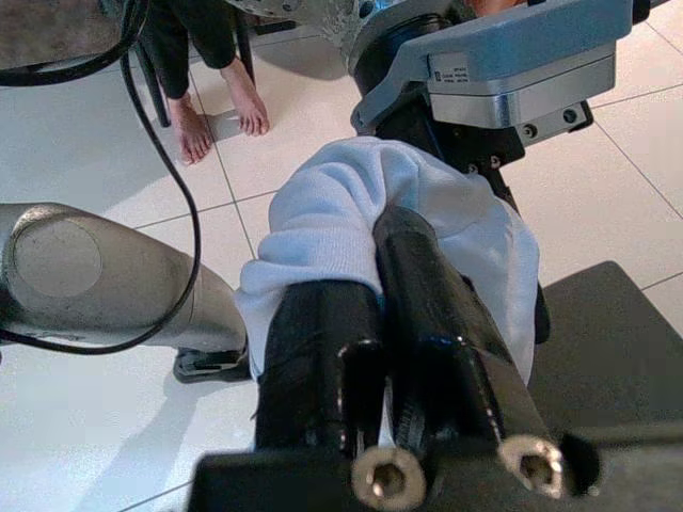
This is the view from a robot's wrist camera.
Question: distance from camera to the person near (248, 101)? No need to be exact.
Answer: 42 inches.

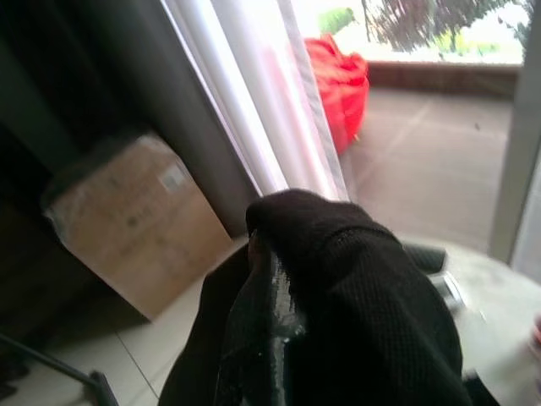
Question: distance from camera to point (522, 245)? No need to be exact.
Answer: 25 inches.

